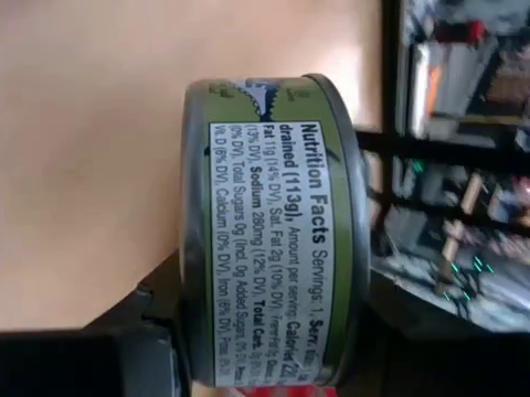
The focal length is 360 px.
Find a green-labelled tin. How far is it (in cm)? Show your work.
Pixel: (274, 225)
Edge pixels: (181, 231), (368, 231)
Size in pixels = 368 - 181 = 187 px
Real size ≈ 3.7 cm
Distance = focal length × real size / size in pixels = 360 × 3.7 / 187 = 7.1 cm
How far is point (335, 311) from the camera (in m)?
0.072
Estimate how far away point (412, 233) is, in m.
2.986
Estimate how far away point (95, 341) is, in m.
0.036
